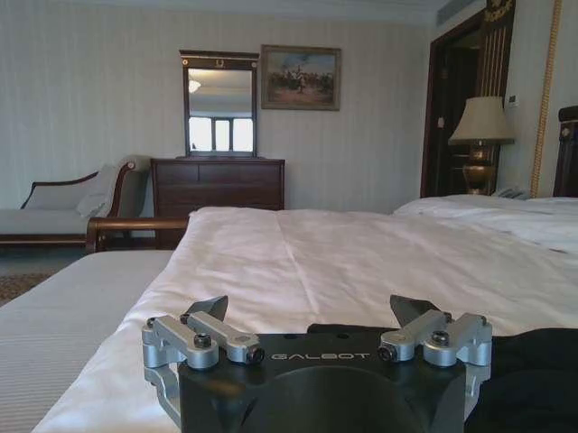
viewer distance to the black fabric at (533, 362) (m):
0.40
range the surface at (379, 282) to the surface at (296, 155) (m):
3.07
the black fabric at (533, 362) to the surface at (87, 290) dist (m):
1.17
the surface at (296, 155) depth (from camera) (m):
3.66
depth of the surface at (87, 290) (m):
1.12
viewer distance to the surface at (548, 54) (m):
2.26
